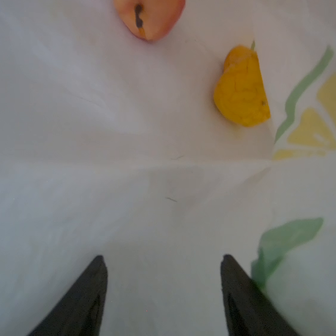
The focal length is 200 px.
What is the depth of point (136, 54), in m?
0.17
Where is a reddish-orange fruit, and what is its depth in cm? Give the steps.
Location: (148, 8)
Opposite edges: (115, 10), (182, 10)
Apparent size = 182 - 115 = 67 px
Physical size: about 5.4 cm
Depth = focal length * physical size / apparent size = 200 * 5.4 / 67 = 16.1 cm
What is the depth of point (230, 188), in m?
0.19
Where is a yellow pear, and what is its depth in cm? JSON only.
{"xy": [240, 87], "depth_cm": 18.1}
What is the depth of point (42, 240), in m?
0.11
